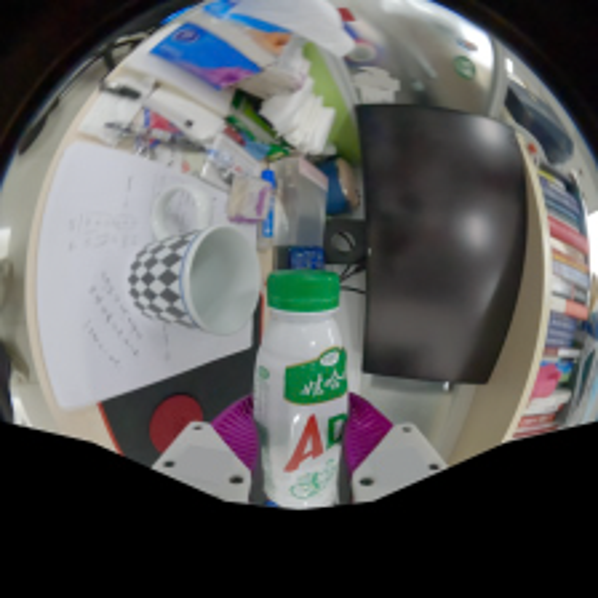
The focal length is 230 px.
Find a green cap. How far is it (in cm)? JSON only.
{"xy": [303, 292], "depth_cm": 9.7}
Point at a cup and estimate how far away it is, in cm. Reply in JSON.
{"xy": [209, 278], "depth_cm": 19.5}
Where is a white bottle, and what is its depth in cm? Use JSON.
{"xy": [300, 383], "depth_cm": 9.5}
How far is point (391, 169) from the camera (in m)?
0.330
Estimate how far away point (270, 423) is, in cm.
10.1
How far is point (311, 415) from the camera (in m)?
0.097
